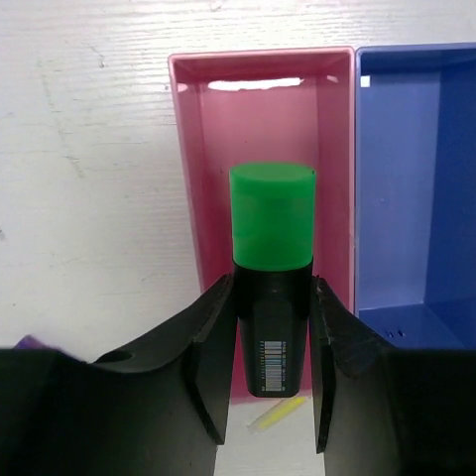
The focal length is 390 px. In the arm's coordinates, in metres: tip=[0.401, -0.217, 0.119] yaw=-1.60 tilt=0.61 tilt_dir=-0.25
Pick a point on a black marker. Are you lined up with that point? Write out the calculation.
Black marker: pixel (272, 337)
Going straight down, the gripper lands at: (274, 285)
Offset right in the image ≈ -0.003 m
Offset up in the image ≈ -0.013 m
Image right, in the arm's axes = (cos(yaw), sin(yaw)) = (cos(-1.60), sin(-1.60)) = (-0.029, -1.000)
Image up, in the arm's axes = (-sin(yaw), cos(yaw)) = (1.000, -0.029)
Move = offset right × image right + offset up × image up = -0.003 × (-0.029, -1.000) + (-0.013) × (1.000, -0.029) = (-0.013, 0.003) m
Goal = tip + move = (0.401, -0.217) + (-0.013, 0.003) = (0.388, -0.214) m
Length of the move = √((-0.013)² + 0.003²) = 0.013 m
Lined up (within 0.02 m)? 0.013 < 0.02, so yes
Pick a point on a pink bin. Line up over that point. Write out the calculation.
Pink bin: pixel (191, 148)
Going straight down, the gripper lands at: (274, 285)
Offset right in the image ≈ -0.032 m
Offset up in the image ≈ 0.049 m
Image right, in the arm's axes = (cos(yaw), sin(yaw)) = (cos(-1.60), sin(-1.60)) = (-0.029, -1.000)
Image up, in the arm's axes = (-sin(yaw), cos(yaw)) = (1.000, -0.029)
Move = offset right × image right + offset up × image up = -0.032 × (-0.029, -1.000) + 0.049 × (1.000, -0.029) = (0.050, 0.031) m
Goal = tip + move = (0.401, -0.217) + (0.050, 0.031) = (0.451, -0.186) m
Length of the move = √(0.050² + 0.031²) = 0.059 m
Lined up already (within 0.02 m)? 0.059 ≥ 0.02, so no
